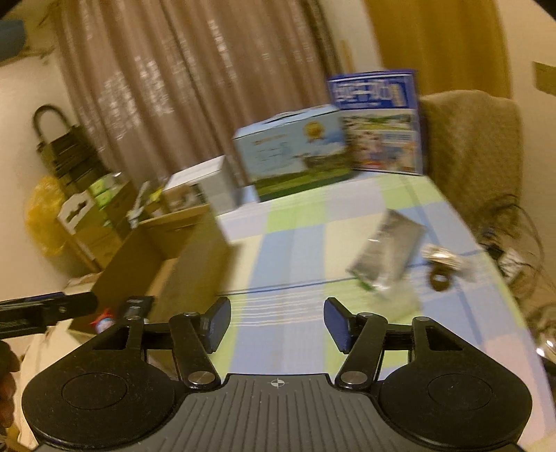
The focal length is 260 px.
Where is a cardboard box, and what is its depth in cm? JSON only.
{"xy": [290, 153], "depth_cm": 64.1}
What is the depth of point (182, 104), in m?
1.42
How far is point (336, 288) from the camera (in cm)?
42.5
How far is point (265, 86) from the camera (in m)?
1.36
